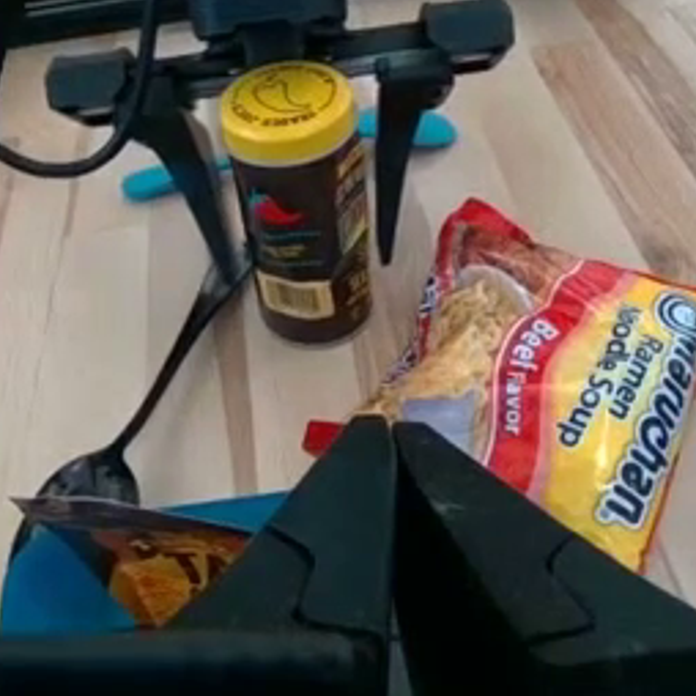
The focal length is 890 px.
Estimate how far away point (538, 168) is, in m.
0.45
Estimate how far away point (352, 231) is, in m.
0.35
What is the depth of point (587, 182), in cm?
43.4
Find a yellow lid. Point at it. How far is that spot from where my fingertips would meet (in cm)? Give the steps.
Where the fingertips would meet: pixel (396, 456), depth ≈ 10.9 cm
Yellow lid: pixel (289, 110), depth ≈ 31.3 cm
Forward = object depth - fingertip depth = 31.3 - 10.9 = 20.4 cm
Right of the fingertips ≈ -1.8 cm
Down from the fingertips ≈ -8.6 cm
Straight-line distance = √(forward² + right² + down²) = √(20.4² + (-1.8)² + (-8.6)²) = 22.2 cm
